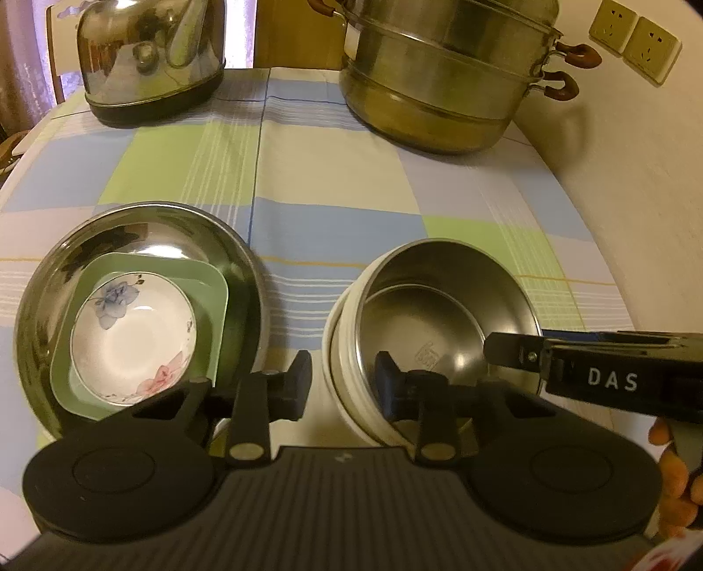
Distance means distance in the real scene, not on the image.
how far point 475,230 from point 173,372 31.0 centimetres.
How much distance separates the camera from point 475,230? 32.7 centimetres.
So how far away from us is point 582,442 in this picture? 5.2 centimetres.
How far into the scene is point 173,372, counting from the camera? 19.1 centimetres.
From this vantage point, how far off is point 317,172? 33.6 centimetres.
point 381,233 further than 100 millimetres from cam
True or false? True.
